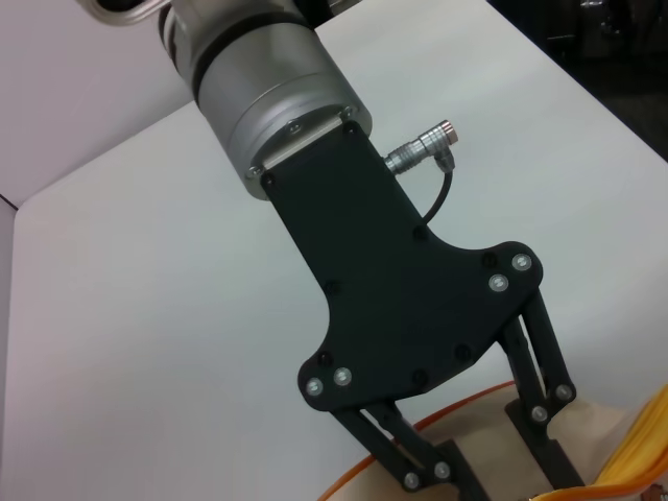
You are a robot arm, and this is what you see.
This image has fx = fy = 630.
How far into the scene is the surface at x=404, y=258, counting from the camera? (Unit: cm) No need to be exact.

21 cm

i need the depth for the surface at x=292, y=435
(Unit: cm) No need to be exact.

46 cm

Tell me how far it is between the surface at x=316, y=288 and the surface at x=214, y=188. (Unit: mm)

198 mm

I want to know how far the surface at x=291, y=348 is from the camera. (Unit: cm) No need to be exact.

51 cm

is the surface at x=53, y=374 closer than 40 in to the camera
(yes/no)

yes

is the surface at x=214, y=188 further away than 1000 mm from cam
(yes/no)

no

